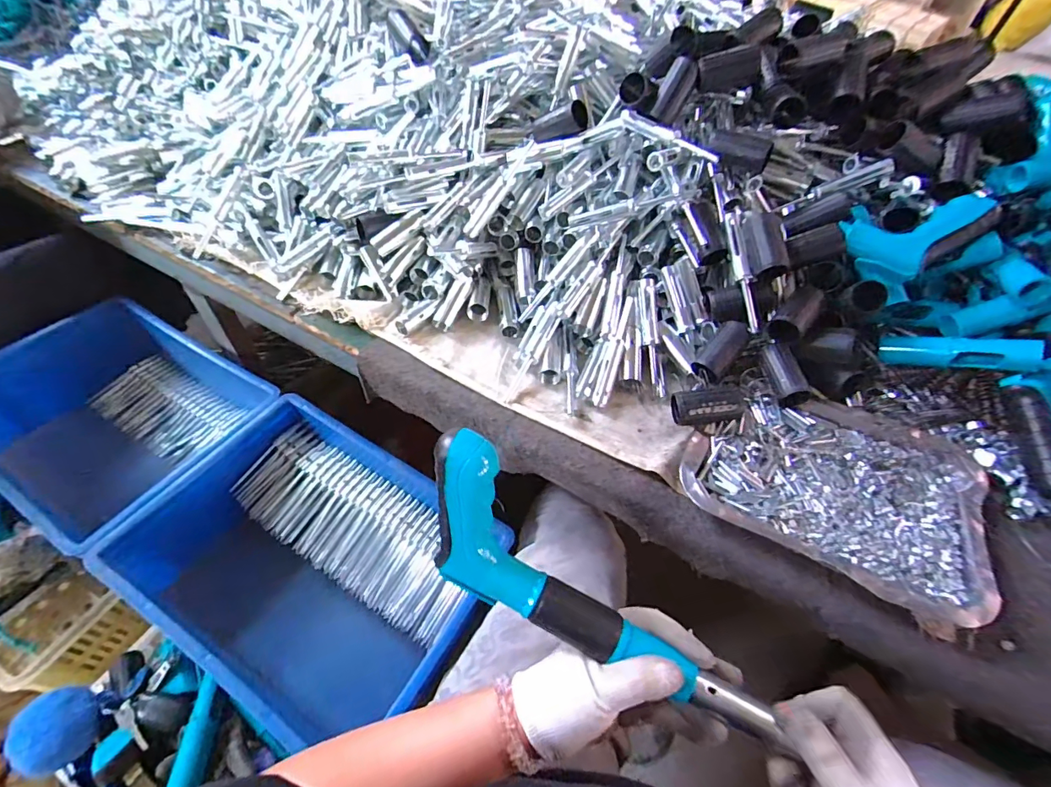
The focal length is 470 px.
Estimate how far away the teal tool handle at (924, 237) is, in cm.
49.6
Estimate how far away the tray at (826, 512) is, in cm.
45.2
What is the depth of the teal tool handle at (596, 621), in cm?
32.8
